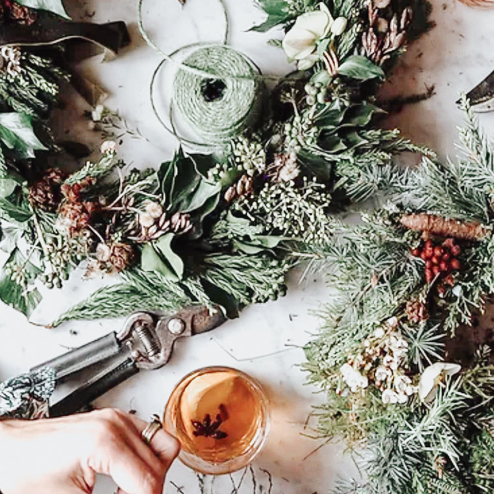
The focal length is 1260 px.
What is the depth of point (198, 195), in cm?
99.8
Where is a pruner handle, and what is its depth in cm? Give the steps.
Location: (83, 356)
Edges: (31, 371), (119, 342)
Span in pixels = sqrt((119 - 31)^2 + (371 - 342)^2) = 93 px
True span: about 7.7 cm
Depth = focal length * true span / span in pixels = 1260 * 7.7 / 93 = 104.3 cm
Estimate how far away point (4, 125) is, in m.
0.99
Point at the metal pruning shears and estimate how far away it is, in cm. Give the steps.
Location: (126, 353)
Edges: (49, 407), (217, 309)
Span in pixels = sqrt((217 - 49)^2 + (407 - 309)^2) = 194 px
True span: about 16.1 cm
Depth = focal length * true span / span in pixels = 1260 * 16.1 / 194 = 104.6 cm
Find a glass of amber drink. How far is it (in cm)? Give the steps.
Location: (218, 419)
Edges: (214, 366), (221, 472)
Span in pixels = sqrt((221 - 214)^2 + (472 - 366)^2) = 106 px
True span: about 8.9 cm
Depth = focal length * true span / span in pixels = 1260 * 8.9 / 106 = 105.8 cm
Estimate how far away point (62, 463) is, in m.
0.92
